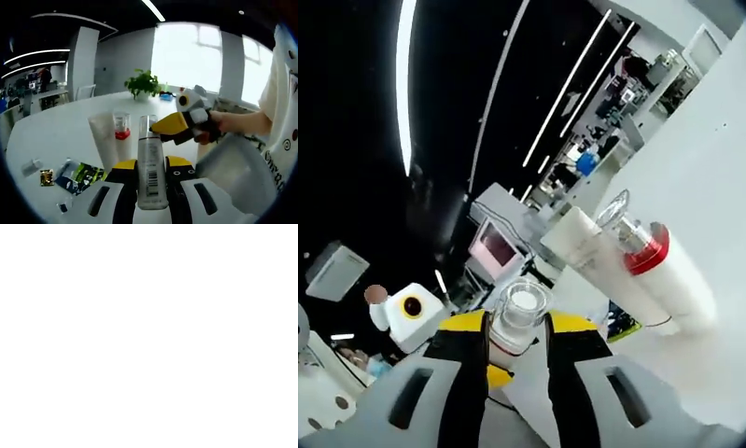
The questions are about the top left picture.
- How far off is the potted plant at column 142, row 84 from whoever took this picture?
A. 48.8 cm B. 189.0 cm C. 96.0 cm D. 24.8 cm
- C.
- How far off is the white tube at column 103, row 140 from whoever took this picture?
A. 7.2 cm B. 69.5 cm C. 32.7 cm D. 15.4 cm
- D.
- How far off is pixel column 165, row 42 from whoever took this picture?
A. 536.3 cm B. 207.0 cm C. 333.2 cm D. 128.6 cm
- B.
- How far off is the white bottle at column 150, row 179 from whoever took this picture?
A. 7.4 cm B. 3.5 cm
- A.
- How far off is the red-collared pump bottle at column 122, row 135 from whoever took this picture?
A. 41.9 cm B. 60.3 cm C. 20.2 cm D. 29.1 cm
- C.
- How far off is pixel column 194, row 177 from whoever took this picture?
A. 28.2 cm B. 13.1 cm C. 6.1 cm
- C.
